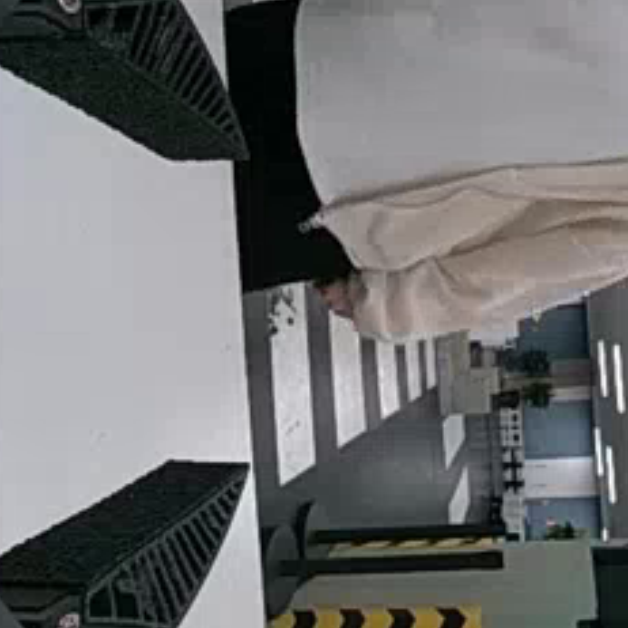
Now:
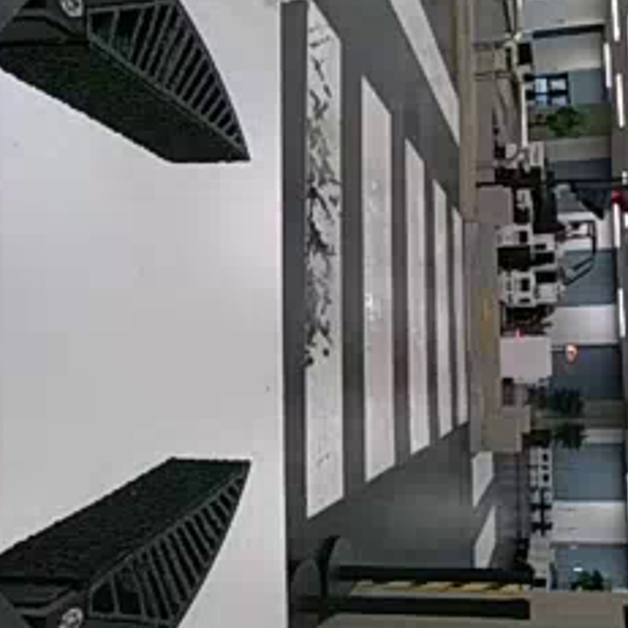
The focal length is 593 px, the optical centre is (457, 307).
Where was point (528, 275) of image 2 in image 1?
hidden
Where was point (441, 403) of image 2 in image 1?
[410, 369]
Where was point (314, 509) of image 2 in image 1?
[286, 476]
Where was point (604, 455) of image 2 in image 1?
[572, 412]
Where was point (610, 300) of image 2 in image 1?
hidden
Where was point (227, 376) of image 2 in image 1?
[185, 335]
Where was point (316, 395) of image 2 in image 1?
[283, 363]
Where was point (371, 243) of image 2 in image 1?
hidden
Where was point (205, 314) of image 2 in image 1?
[158, 272]
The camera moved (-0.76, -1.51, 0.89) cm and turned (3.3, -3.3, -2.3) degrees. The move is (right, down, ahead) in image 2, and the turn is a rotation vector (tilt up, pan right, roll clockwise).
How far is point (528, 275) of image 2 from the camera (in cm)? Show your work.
Match in image 1: hidden, so can't triangulate
Depth by eye ~ 926.9 cm
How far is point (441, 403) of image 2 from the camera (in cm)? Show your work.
Match in image 1: (410, 369)
Lens distortion: small
Without the rotation = (410, 369) rotated by (-3.3, 3.3, 2.3) degrees = (441, 402)
Shift in y = 402 - 403 = -1 px, too small to triangulate
Depth by eye ~ 511.3 cm
